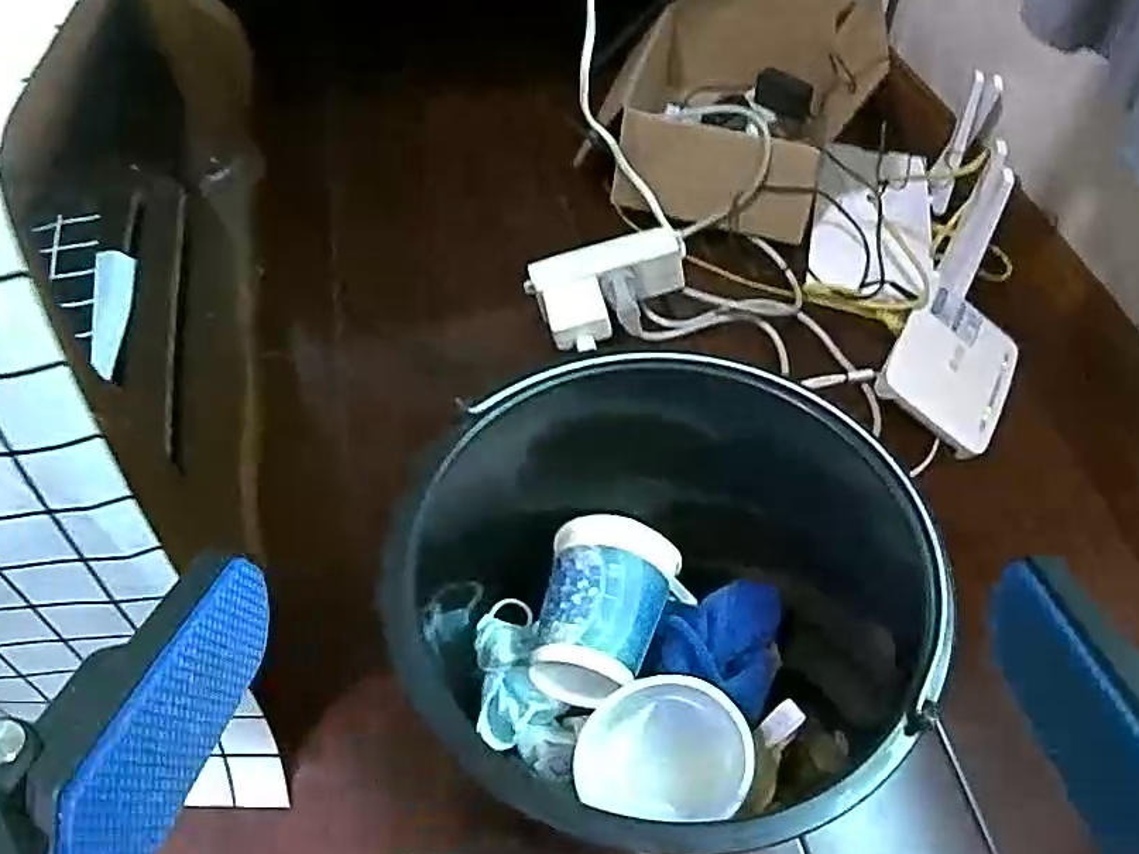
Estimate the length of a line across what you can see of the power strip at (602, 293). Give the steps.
Physical span ≈ 12.9 cm
Edge pixels: (541, 311), (683, 270)
Span in the image = √((683 − 541)² + (311 − 270)²) = 148 px
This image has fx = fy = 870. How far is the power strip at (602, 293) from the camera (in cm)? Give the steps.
Depth = focal length × physical span / span in the image = 870 × 12.9 / 148 = 75.8 cm
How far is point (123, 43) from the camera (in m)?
0.624
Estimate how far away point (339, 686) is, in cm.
52.1
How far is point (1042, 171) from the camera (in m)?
0.809
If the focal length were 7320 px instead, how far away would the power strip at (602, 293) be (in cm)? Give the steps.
Depth = focal length × physical span / span in the image = 7320 × 12.9 / 148 = 638.0 cm
